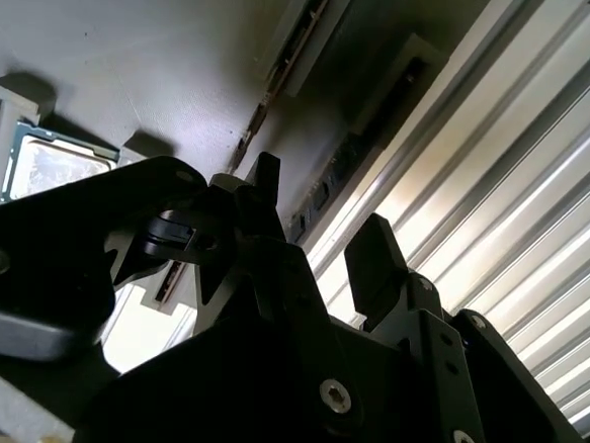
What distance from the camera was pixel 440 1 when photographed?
0.131 metres

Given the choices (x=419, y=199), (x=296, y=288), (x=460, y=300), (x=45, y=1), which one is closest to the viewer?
(x=296, y=288)

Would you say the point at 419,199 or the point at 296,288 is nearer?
the point at 296,288

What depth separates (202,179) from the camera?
111 mm

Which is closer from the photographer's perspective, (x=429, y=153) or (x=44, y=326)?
(x=44, y=326)

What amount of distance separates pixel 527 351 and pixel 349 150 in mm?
179

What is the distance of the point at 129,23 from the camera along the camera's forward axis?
134 millimetres

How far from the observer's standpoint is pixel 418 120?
16.0 centimetres

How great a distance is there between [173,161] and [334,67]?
0.227ft

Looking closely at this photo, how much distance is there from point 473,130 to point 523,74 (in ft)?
0.089

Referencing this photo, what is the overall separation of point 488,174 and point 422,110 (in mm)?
44

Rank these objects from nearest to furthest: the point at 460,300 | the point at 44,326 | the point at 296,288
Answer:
the point at 44,326, the point at 296,288, the point at 460,300

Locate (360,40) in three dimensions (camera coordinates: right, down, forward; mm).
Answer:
(23, -63, 137)

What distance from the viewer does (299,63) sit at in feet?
0.398

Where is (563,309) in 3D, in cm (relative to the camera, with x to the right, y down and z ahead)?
(14.7, 4.9, 21.5)

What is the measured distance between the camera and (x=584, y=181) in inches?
6.88

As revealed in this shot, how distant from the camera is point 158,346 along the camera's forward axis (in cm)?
22.6

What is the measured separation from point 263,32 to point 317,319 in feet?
0.337

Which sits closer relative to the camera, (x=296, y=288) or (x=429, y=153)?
(x=296, y=288)

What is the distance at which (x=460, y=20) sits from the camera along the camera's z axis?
0.135m

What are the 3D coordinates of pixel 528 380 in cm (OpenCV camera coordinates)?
(5.5, 3.8, 9.4)

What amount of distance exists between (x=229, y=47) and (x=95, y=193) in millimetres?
78

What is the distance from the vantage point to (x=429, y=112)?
159mm
